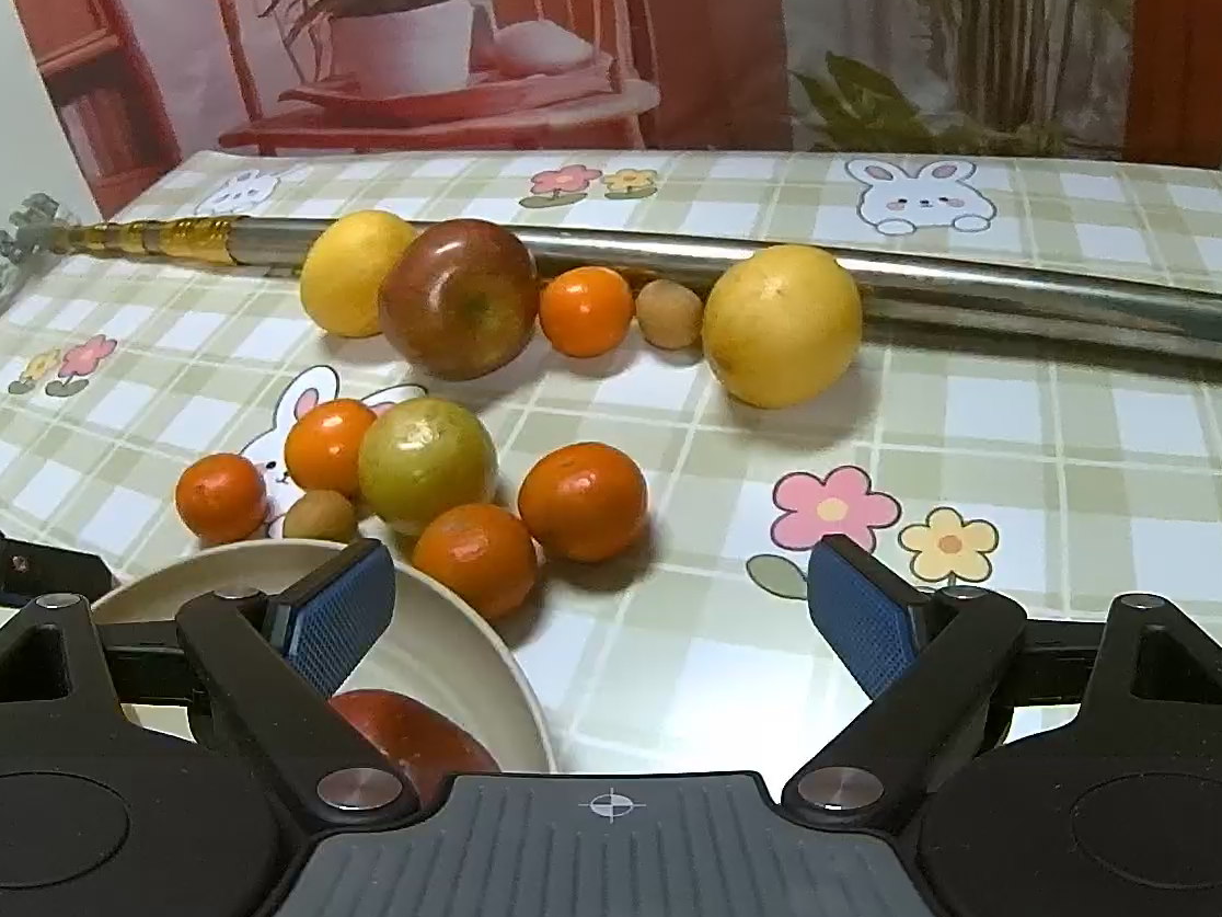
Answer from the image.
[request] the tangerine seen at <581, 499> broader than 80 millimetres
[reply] no
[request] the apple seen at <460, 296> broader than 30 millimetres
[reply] yes
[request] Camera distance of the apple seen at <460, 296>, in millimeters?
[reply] 309 millimetres
